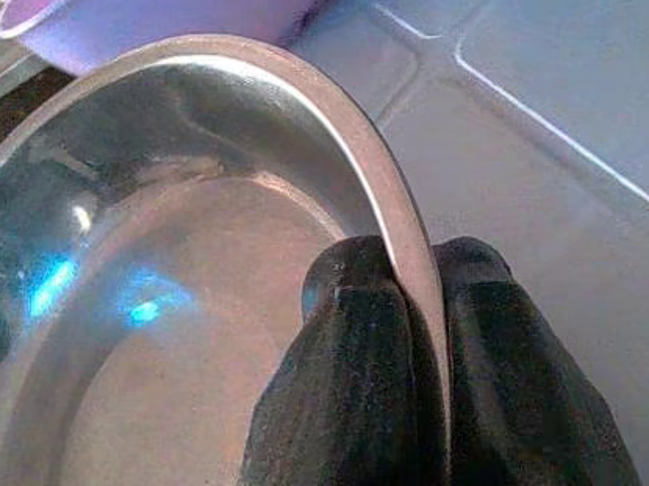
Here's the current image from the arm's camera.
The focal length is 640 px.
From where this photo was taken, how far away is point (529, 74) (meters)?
Depth: 0.142 meters.
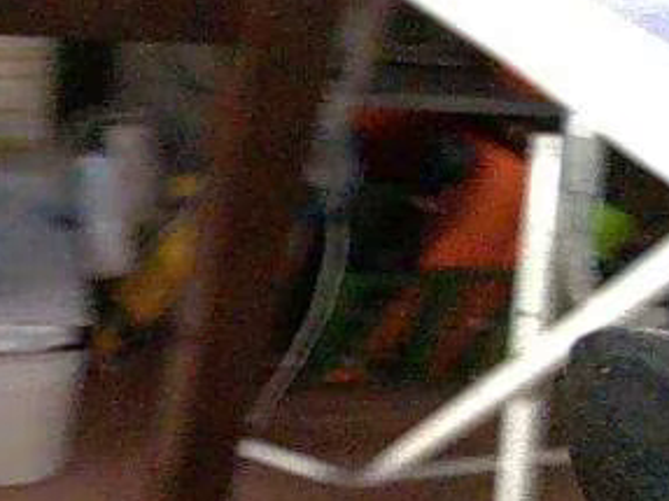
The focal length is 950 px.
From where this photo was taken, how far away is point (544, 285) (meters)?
Depth: 0.780 meters.
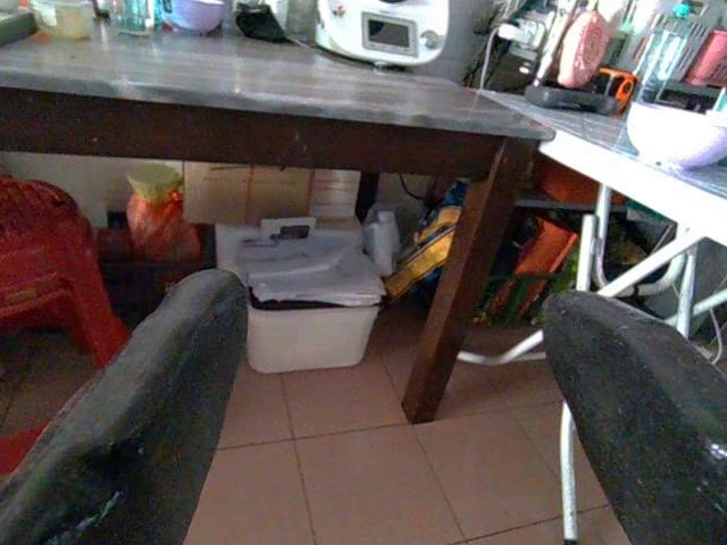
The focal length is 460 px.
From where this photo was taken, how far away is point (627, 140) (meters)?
Depth: 0.719 meters.
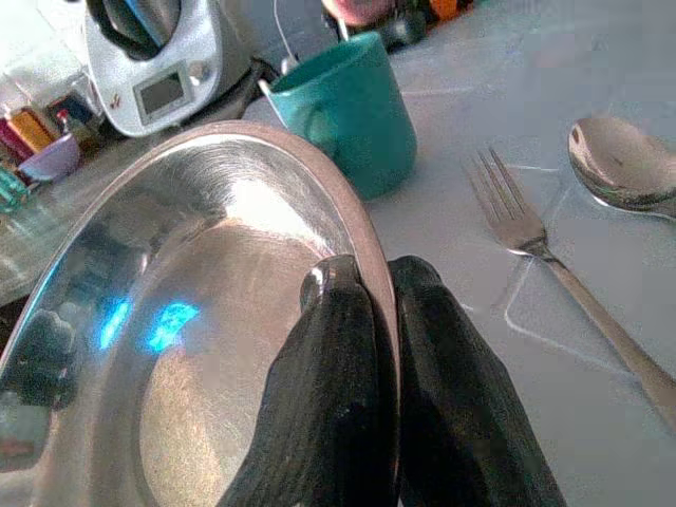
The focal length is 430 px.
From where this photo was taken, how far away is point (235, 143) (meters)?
Depth: 0.133 meters.
